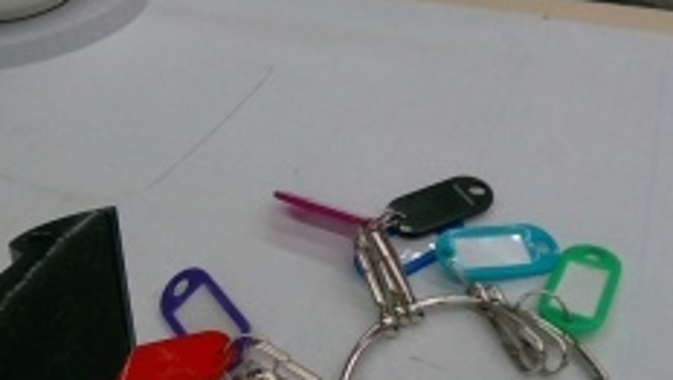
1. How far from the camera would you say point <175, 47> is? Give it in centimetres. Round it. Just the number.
39
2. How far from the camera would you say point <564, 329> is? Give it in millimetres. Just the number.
202
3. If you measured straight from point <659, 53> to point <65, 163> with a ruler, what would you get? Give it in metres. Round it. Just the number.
0.31
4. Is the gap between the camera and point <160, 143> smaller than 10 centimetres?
No
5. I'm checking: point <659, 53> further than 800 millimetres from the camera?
No
